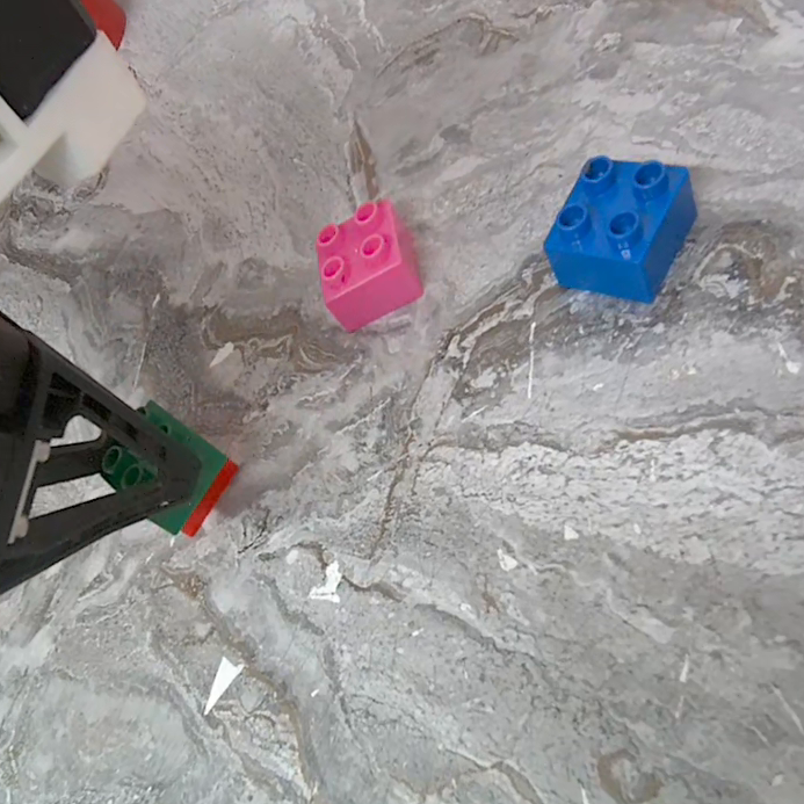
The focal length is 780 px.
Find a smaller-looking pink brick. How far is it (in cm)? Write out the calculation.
Location: (368, 263)
Endpoints: (344, 221), (390, 314)
Size in the image = sqrt((390 - 344)^2 + (314 - 221)^2) = 104 px
Physical size ≈ 3.8 cm
Distance = focal length * physical size / size in the image = 780 * 3.8 / 104 = 28.5 cm
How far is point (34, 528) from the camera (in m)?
0.216
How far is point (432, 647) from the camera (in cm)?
23.6
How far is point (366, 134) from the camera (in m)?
0.342
